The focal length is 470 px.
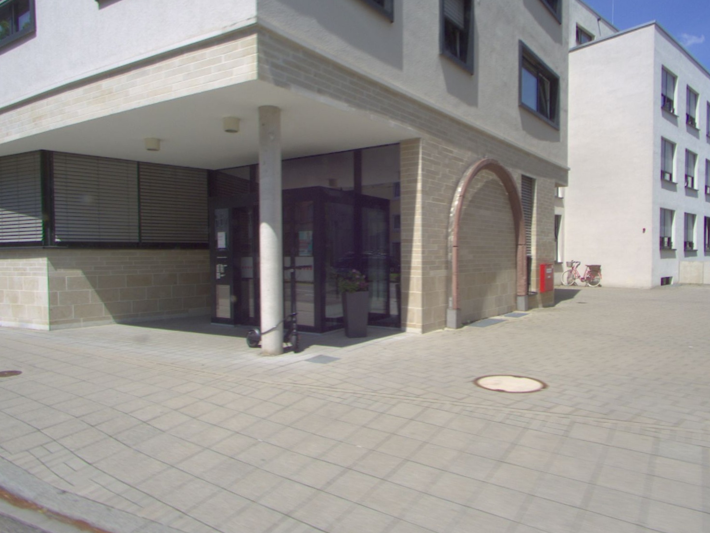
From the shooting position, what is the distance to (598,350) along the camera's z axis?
22.4ft

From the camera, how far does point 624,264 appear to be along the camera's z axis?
2039 cm

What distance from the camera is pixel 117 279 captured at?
33.4 feet

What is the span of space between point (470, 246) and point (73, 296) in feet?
26.4

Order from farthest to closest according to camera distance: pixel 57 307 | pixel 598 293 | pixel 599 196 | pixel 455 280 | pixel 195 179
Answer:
1. pixel 599 196
2. pixel 598 293
3. pixel 195 179
4. pixel 57 307
5. pixel 455 280

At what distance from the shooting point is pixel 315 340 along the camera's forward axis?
7623mm

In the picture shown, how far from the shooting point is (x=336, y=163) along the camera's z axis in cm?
1068

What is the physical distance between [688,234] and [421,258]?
21847 millimetres

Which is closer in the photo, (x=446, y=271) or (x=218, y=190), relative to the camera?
(x=446, y=271)

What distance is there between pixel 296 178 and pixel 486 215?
5.26m

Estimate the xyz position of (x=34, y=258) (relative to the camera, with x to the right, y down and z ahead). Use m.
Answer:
(-6.26, -0.15, 9.60)

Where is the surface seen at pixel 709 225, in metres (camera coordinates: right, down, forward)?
(20.51, -2.29, 26.32)

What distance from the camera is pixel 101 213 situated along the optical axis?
32.8 ft

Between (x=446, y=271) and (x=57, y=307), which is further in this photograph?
(x=57, y=307)

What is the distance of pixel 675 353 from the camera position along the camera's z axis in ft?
21.5

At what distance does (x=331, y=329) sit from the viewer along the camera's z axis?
8416mm

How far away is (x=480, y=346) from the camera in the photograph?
23.0ft

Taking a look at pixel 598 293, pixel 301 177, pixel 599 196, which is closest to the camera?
pixel 301 177

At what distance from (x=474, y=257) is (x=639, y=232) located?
1419 cm

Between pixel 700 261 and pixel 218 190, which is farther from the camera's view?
pixel 700 261

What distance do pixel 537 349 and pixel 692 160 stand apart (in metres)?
23.1

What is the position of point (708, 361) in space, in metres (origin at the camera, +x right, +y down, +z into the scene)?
(4.67, 1.21, 5.99)

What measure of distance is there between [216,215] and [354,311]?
373 cm
